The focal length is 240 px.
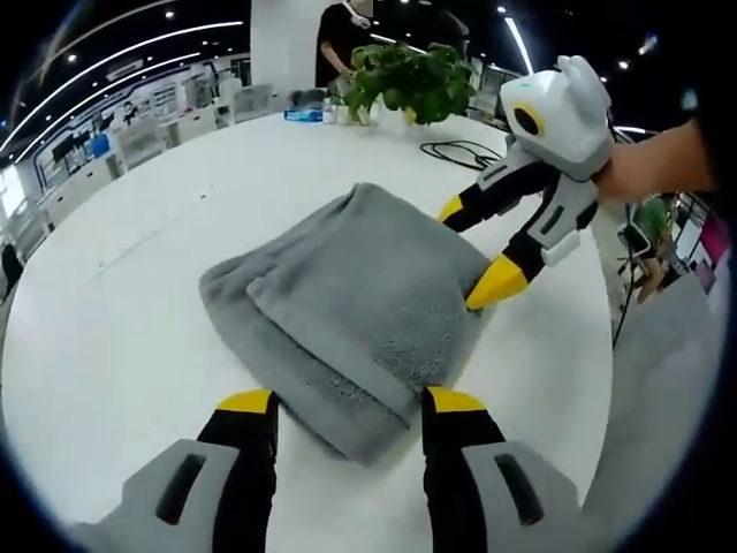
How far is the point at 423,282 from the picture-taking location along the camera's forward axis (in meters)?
0.163

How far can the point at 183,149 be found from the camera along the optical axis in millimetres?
545

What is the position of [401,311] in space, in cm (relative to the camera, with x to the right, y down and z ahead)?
(2.4, 1.9, 15.0)

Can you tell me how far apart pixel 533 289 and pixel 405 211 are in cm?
17.1

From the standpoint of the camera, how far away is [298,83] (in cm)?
206.9

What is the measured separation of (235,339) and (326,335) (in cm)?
5.6

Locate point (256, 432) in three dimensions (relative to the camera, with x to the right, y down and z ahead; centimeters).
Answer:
(-3.7, 5.3, 6.8)

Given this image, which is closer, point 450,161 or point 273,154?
point 273,154

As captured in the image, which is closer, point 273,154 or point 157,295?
point 157,295

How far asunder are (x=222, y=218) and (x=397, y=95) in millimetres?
480

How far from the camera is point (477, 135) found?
822 mm

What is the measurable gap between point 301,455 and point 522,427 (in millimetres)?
156

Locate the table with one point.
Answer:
[127,288]

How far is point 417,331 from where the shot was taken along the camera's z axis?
0.145m

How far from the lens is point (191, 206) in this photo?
29.2 cm

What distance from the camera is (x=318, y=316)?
0.481 ft

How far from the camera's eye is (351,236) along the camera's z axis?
0.637 feet

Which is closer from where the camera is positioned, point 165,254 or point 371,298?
point 371,298
